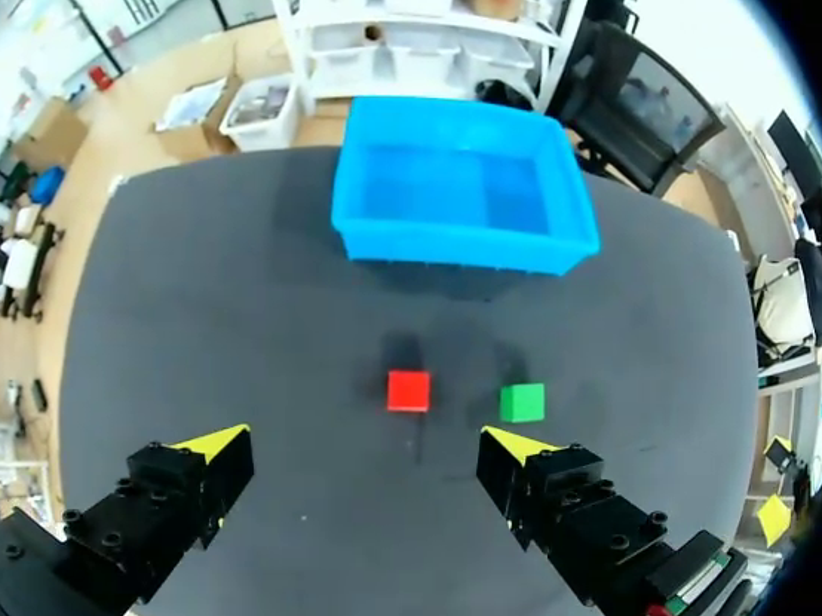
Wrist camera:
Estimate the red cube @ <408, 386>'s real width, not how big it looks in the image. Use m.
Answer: 0.032 meters.
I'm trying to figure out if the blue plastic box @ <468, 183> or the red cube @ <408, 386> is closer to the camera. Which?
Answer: The red cube.
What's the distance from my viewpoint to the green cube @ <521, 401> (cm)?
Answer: 22.3 centimeters.
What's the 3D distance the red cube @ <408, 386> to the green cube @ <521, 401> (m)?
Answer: 0.094 meters.
